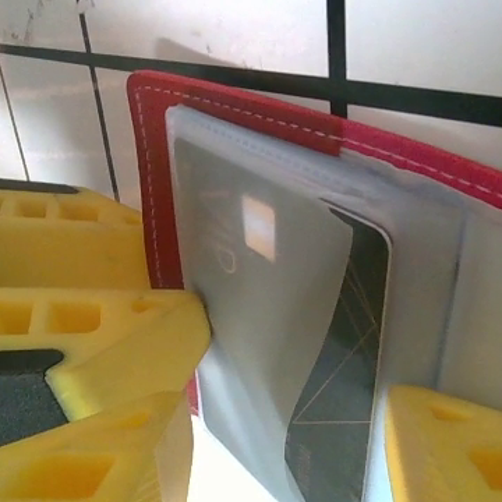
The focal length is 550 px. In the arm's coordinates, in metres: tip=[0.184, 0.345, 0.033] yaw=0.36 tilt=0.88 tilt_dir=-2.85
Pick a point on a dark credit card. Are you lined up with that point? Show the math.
Dark credit card: pixel (352, 350)
Going straight down, the gripper lands at: (336, 387)
Offset right in the image ≈ 0.003 m
Offset up in the image ≈ 0.010 m
Image right, in the arm's axes = (cos(yaw), sin(yaw)) = (cos(0.36), sin(0.36)) = (0.936, 0.352)
Image up, in the arm's axes = (-sin(yaw), cos(yaw)) = (-0.352, 0.936)
Move = offset right × image right + offset up × image up = 0.003 × (0.936, 0.352) + 0.010 × (-0.352, 0.936) = (-0.001, 0.010) m
Goal = tip + move = (0.184, 0.345) + (-0.001, 0.010) = (0.183, 0.355) m
Length of the move = √((-0.001)² + 0.010²) = 0.010 m
Lined up (within 0.02 m)? 0.010 < 0.02, so yes
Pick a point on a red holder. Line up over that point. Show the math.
Red holder: pixel (248, 115)
Going straight down, the gripper lands at: (336, 387)
Offset right in the image ≈ -0.027 m
Offset up in the image ≈ 0.045 m
Image right, in the arm's axes = (cos(yaw), sin(yaw)) = (cos(0.36), sin(0.36)) = (0.936, 0.352)
Image up, in the arm's axes = (-sin(yaw), cos(yaw)) = (-0.352, 0.936)
Move = offset right × image right + offset up × image up = -0.027 × (0.936, 0.352) + 0.045 × (-0.352, 0.936) = (-0.041, 0.033) m
Goal = tip + move = (0.184, 0.345) + (-0.041, 0.033) = (0.143, 0.378) m
Length of the move = √((-0.041)² + 0.033²) = 0.053 m
Lined up to begin with (within 0.02 m)? 0.053 ≥ 0.02, so no
